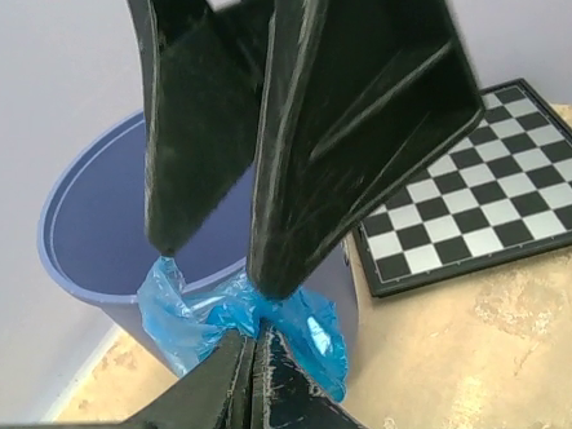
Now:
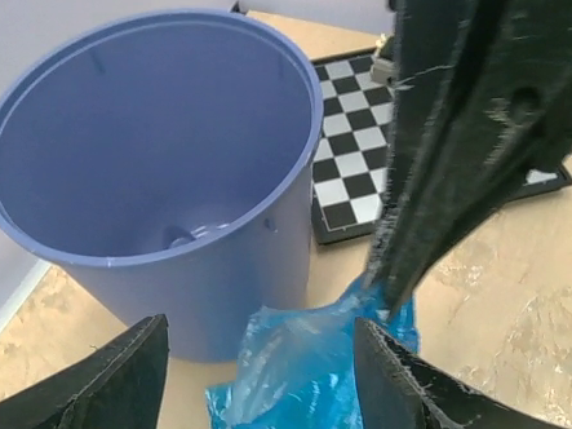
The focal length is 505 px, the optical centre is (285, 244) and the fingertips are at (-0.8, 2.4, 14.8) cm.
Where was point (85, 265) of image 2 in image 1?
[114, 303]
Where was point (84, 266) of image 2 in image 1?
[113, 304]
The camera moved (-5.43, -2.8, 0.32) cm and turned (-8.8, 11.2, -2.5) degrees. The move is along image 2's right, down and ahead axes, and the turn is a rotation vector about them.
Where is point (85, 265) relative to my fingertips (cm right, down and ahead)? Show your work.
Same point in image 1: (114, 303)
Lens distortion: small
Corrected for the turn = (114, 303) rotated by (8.8, -11.2, 2.5) degrees = (-5, 216)
Shift in x = -5 - 85 = -90 px
Pixels from centre = -5 - 285 = -290 px
Depth = (focal length * move right - pixels from centre * move ahead) / shift = (505 * (-5.43) - (-290) * 0.32) / (-90) = (-2742.15 - (-92.8)) / (-90) = -2649.35 / (-90) = 29.4 cm
Right of the camera = (x - centre x) * depth / focal length = (85 - 285) * 29.4 / 505 = -11.6 cm
Down from the camera = (y - centre y) * depth / focal length = (265 - 244) * 29.4 / 505 = 1.2 cm
Offset = (right, down, depth) - fingertips = (-11.6, 1.2, 29.4) - (-0.8, 2.4, 14.8) = (-10.8, -1.2, 14.6) cm
Between the fingers? no
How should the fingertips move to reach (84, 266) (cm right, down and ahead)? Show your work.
Same point in image 1: (113, 304)
Lens distortion: small
Corrected for the turn = (113, 304) rotated by (8.8, -11.2, 2.5) degrees = (-6, 217)
Shift in x = -6 - 84 = -90 px
Pixels from centre = -6 - 285 = -291 px
Depth = (focal length * move right - pixels from centre * move ahead) / shift = (505 * (-5.43) - (-291) * 0.32) / (-90) = (-2742.15 - (-93.12)) / (-90) = -2649.03 / (-90) = 29.4 cm
Right of the camera = (x - centre x) * depth / focal length = (84 - 285) * 29.4 / 505 = -11.7 cm
Down from the camera = (y - centre y) * depth / focal length = (266 - 244) * 29.4 / 505 = 1.3 cm
Offset = (right, down, depth) - fingertips = (-11.7, 1.3, 29.4) - (-0.8, 2.4, 14.8) = (-10.9, -1.1, 14.6) cm
Between the fingers? no
